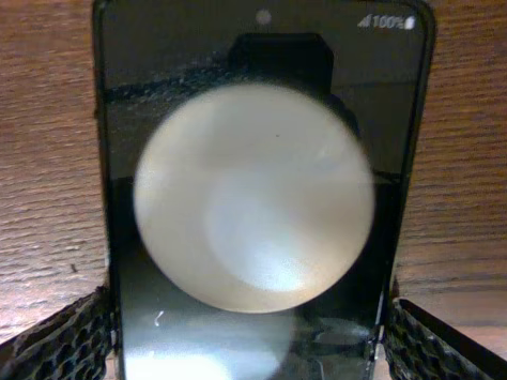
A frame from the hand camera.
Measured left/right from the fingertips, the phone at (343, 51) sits 2 cm right.
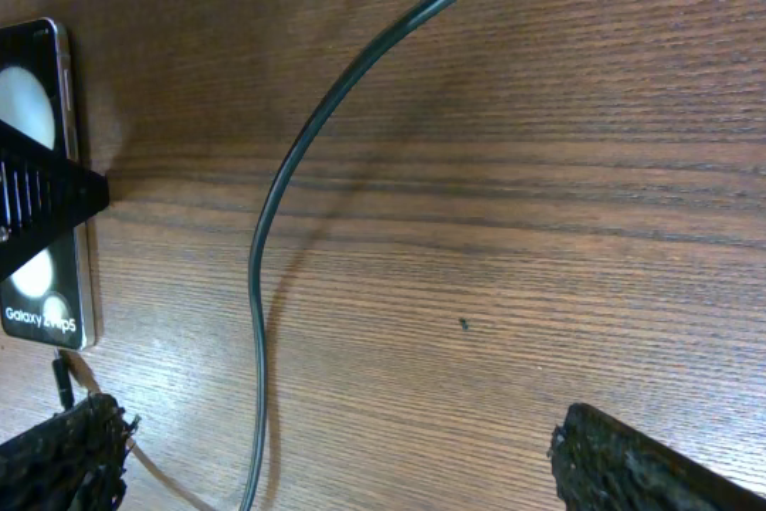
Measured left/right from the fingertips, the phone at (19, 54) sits 16 cm left.
